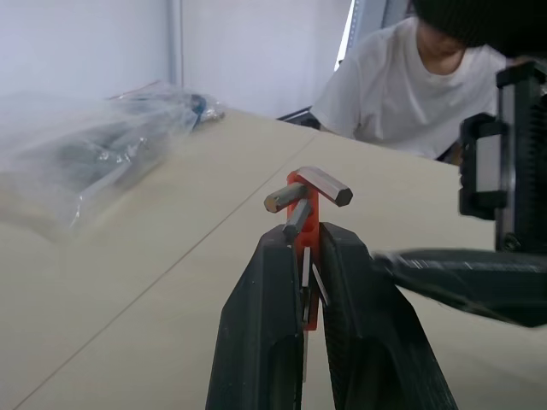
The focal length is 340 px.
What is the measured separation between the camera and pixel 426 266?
71 mm

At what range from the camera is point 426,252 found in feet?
0.241

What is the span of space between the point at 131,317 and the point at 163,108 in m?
0.472

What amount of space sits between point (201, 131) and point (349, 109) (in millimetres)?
488

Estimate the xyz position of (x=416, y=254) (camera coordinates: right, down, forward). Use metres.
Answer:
(0.032, 0.011, 0.074)

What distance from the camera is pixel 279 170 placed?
523 mm

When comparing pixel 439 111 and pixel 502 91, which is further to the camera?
pixel 439 111

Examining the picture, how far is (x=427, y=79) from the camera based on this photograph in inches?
34.27

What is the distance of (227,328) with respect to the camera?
0.063 metres

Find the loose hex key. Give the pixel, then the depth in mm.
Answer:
(324,184), 94 mm

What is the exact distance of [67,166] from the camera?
1.227 ft

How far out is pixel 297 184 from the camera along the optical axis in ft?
0.330

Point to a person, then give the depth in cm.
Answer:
[411, 85], 88.6 cm

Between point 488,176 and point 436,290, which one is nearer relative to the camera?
point 436,290

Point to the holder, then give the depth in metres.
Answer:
(313, 210), 0.095 metres

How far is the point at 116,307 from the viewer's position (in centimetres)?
27.0

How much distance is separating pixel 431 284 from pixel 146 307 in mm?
254

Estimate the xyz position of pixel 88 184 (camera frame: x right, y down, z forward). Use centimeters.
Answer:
(-20.3, -2.5, 37.2)

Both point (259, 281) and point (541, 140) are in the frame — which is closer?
point (259, 281)

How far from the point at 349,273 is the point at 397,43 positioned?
0.955 m
